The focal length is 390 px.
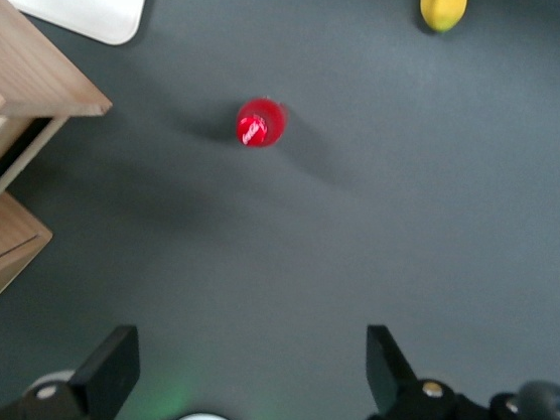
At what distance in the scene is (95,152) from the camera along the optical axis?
0.545 m

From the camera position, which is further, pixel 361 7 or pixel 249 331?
pixel 249 331

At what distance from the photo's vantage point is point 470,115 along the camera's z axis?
1.703 ft

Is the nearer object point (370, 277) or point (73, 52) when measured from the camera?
point (73, 52)

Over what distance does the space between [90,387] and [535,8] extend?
0.607 metres

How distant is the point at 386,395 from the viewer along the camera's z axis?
11.4cm

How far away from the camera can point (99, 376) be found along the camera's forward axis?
0.110m

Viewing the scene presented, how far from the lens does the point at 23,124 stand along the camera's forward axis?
29.7 centimetres

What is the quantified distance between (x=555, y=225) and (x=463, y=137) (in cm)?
19.3

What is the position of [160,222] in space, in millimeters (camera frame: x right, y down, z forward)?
(-176, 18, 571)

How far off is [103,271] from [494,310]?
60.6 centimetres

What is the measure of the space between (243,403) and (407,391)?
63.6cm

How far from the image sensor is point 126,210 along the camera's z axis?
1.858ft

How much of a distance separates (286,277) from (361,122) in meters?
0.252

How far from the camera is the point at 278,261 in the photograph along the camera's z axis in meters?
0.586

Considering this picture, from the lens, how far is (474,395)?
25.59 inches

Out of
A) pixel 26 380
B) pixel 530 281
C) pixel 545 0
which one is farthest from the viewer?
pixel 26 380

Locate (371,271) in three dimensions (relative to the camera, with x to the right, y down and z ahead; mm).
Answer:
(137, 92, 588)

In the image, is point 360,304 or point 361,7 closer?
point 361,7

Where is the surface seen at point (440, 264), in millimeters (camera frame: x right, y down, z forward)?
(239, 81, 583)

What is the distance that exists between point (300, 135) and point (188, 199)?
0.607ft

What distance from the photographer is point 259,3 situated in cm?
48.3

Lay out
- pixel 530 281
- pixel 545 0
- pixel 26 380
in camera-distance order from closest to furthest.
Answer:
pixel 545 0, pixel 530 281, pixel 26 380
